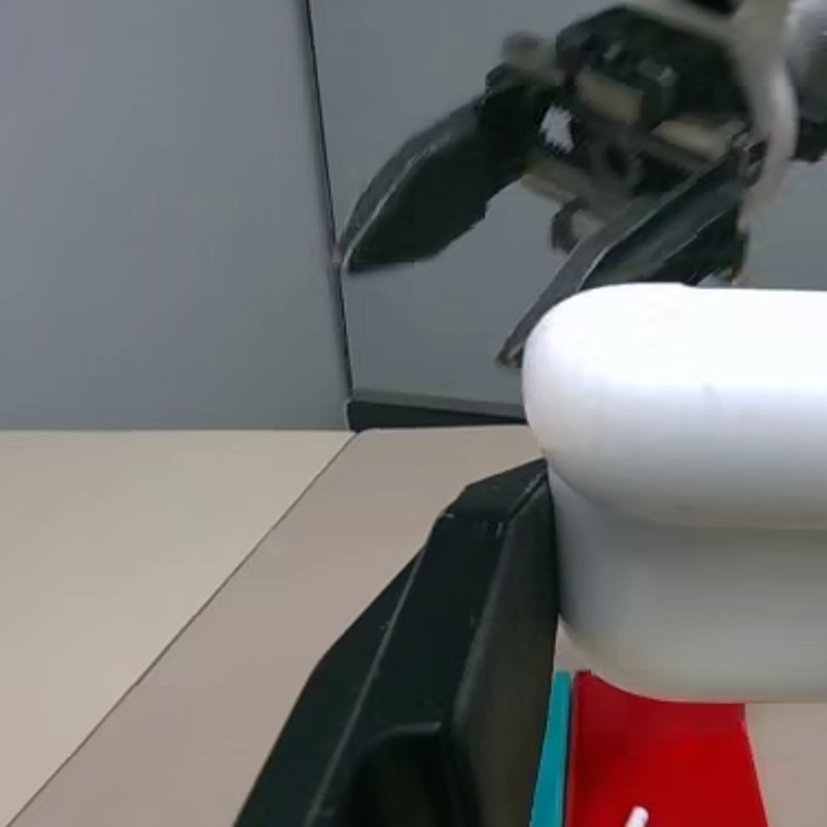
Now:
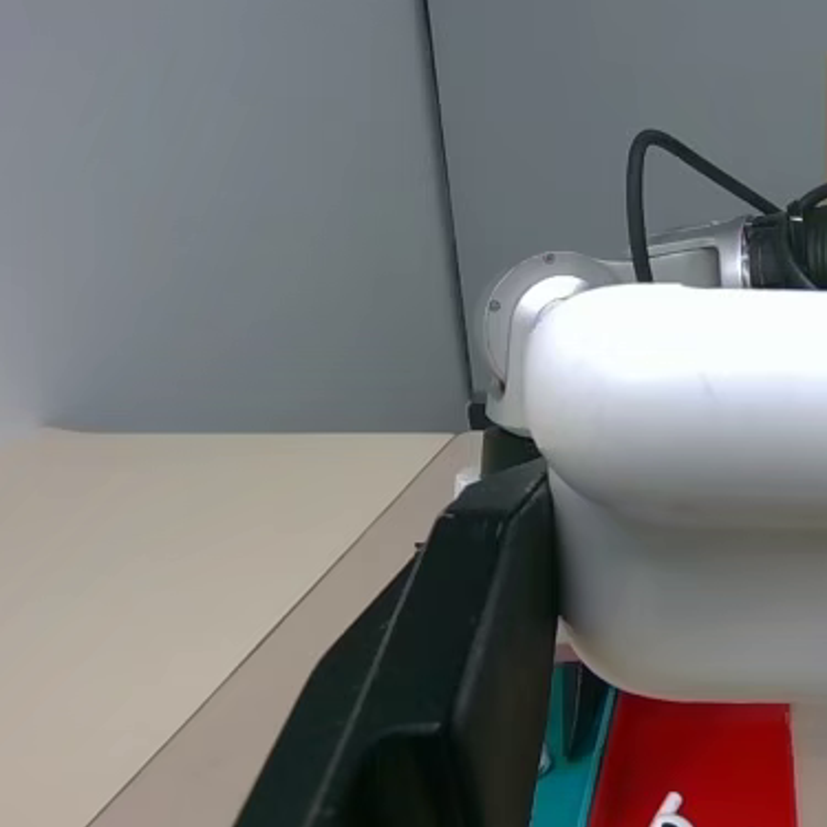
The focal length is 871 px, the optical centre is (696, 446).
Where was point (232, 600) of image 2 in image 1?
[112, 616]
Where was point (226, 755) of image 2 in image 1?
[119, 793]
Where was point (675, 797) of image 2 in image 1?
[641, 812]
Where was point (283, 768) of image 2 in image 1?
on the gripper
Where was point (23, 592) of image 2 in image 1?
out of view
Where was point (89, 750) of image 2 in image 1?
out of view
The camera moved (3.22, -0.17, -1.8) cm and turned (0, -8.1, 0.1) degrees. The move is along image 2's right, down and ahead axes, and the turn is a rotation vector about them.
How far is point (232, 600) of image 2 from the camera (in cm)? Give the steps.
In image 1: (112, 616)
Lens distortion: too large to triangulate
Depth ≈ 49.0 cm
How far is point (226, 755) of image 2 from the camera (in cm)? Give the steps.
In image 1: (119, 793)
Lens distortion: too large to triangulate
Depth ≈ 36.9 cm
